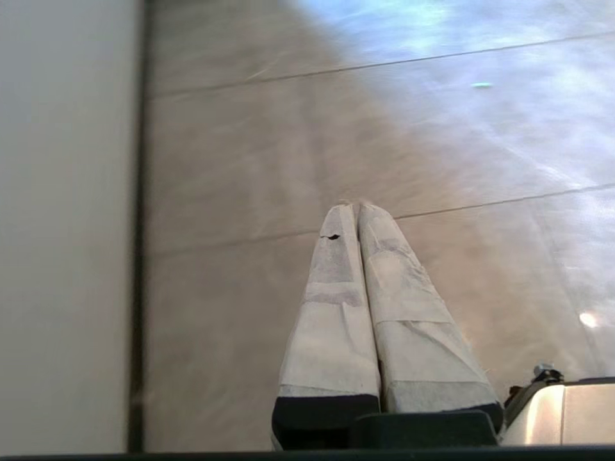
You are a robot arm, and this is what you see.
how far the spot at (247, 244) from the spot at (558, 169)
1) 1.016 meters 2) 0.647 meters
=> 2) 0.647 meters
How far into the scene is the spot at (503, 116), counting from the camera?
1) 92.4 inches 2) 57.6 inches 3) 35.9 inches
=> 3) 35.9 inches
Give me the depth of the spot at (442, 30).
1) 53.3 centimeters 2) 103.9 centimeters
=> 2) 103.9 centimeters
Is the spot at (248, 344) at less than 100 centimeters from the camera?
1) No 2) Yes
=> 2) Yes
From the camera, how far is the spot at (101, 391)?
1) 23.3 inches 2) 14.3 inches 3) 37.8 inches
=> 1) 23.3 inches
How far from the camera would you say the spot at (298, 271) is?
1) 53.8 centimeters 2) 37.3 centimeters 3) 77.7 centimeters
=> 3) 77.7 centimeters
